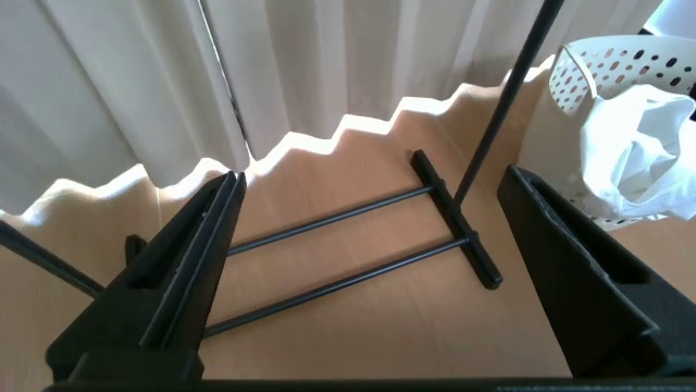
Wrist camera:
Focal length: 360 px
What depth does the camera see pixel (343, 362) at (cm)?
About 71.2 cm from the camera.

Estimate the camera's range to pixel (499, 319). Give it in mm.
That's 759 mm.

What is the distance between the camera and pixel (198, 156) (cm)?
It's about 95.6 cm away.

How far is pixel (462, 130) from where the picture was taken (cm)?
The depth is 107.3 cm.

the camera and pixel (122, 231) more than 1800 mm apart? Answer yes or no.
no

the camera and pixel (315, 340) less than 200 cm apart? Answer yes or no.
yes

